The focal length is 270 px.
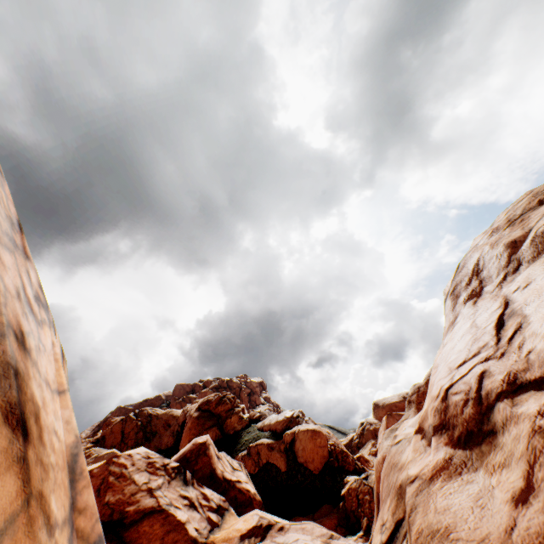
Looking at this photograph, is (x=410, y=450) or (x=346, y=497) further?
(x=346, y=497)

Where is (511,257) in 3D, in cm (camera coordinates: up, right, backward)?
(48, 818, -930)

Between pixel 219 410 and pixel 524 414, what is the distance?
5614 cm

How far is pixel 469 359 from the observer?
758cm

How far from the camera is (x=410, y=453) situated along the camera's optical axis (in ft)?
26.2

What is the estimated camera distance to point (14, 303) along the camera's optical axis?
3652 millimetres

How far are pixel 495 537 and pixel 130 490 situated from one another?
49.7 feet

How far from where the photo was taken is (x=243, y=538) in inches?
456

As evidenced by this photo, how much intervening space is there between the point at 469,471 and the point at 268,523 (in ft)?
35.6

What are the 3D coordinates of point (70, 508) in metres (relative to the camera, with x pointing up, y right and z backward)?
(-3.32, -2.82, -3.82)

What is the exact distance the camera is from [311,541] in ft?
30.0

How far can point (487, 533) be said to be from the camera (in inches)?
168

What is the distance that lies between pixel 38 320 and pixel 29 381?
1424 mm

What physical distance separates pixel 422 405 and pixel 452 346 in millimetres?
10689

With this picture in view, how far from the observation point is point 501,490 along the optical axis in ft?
15.0

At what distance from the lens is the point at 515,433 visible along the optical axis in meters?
4.86

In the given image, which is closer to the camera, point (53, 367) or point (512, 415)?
point (53, 367)

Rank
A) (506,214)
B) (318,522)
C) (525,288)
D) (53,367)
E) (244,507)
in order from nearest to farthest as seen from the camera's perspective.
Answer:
(53,367) < (525,288) < (506,214) < (244,507) < (318,522)

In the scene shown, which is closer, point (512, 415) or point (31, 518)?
point (31, 518)

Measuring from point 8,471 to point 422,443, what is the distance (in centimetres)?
910

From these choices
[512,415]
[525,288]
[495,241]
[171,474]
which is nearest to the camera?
[512,415]

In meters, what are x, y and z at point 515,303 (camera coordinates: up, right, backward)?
(-0.87, 6.66, -7.43)

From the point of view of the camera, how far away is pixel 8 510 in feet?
8.12
